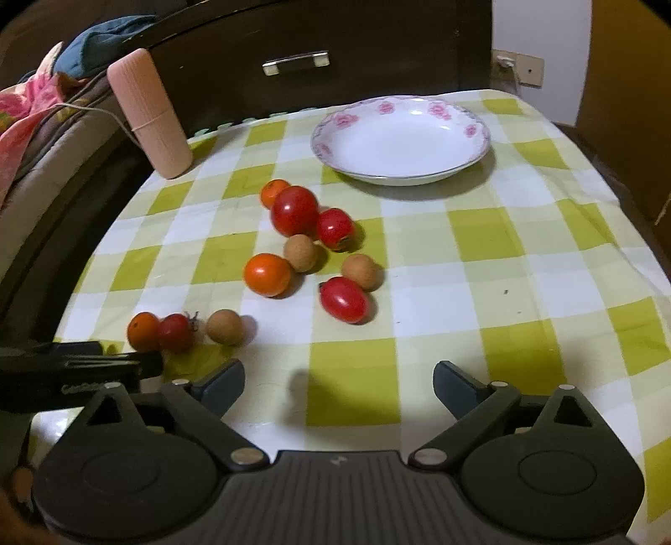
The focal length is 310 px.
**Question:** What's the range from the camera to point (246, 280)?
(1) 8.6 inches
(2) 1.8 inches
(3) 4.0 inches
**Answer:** (1)

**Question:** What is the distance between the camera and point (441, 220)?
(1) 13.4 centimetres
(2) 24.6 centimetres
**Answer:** (2)

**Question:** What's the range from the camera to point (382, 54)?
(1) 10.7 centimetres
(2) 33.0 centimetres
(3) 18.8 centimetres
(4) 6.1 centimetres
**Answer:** (2)

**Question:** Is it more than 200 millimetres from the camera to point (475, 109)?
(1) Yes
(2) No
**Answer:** (1)

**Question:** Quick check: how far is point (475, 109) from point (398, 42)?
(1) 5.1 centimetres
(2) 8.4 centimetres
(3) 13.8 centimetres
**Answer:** (3)

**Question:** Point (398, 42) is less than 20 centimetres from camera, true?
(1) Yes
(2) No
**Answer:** (2)

